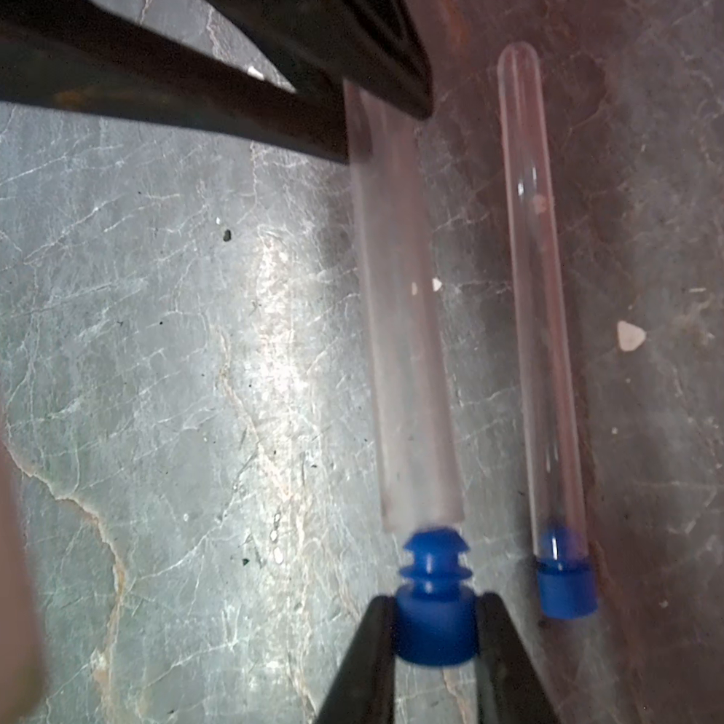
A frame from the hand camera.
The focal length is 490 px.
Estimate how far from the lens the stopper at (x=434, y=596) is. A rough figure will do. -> roughly 9 cm
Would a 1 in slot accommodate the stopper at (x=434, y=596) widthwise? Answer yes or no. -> yes
